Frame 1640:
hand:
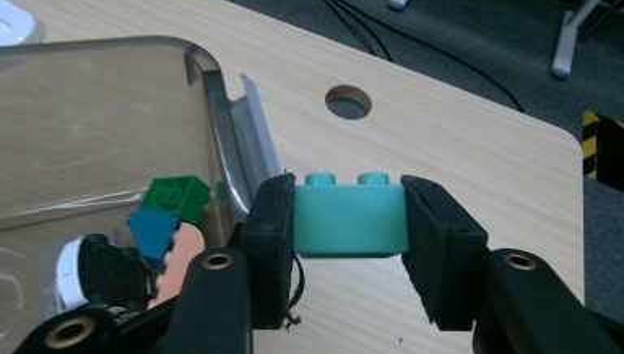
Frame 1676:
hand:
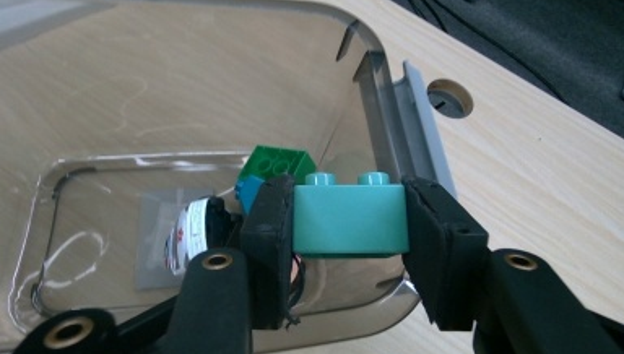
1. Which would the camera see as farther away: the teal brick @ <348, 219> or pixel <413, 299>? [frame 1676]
Pixel <413, 299> is further.
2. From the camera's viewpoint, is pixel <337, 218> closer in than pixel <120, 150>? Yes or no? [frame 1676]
Yes.
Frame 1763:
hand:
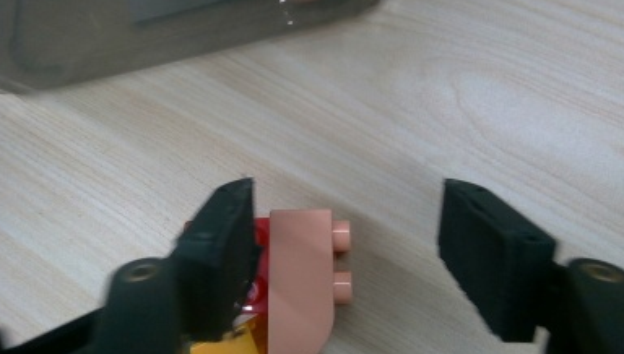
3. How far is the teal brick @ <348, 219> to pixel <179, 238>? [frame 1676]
Roughly 13.1 cm.
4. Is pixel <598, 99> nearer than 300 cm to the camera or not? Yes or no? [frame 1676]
Yes.
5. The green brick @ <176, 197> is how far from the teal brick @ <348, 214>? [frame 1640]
The distance is about 19.5 cm.
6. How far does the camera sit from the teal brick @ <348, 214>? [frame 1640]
Roughly 9.4 cm from the viewpoint.
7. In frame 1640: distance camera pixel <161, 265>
That's 23.1 cm.
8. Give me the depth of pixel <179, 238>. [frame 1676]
Roughly 19.4 cm from the viewpoint.
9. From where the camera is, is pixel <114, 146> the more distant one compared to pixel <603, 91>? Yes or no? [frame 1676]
No.
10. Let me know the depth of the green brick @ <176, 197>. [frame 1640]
Roughly 25.7 cm.
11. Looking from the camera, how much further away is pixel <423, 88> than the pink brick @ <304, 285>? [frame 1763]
The gap is 3.7 cm.
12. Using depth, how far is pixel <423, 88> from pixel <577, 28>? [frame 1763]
The distance is about 6.9 cm.
